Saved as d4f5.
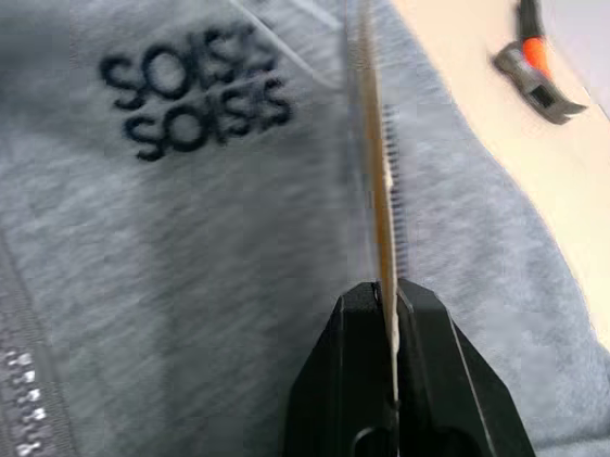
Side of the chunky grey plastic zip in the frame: left.
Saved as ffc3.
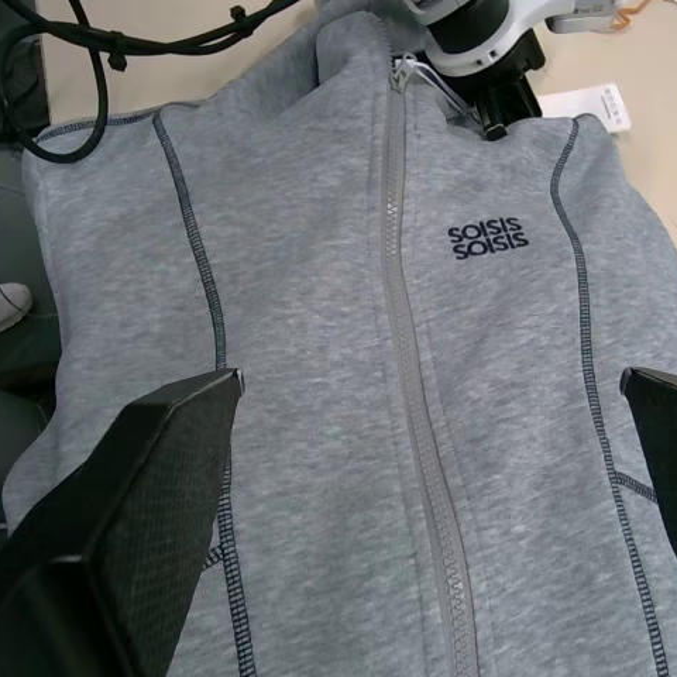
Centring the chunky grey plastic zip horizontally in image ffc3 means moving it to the left.
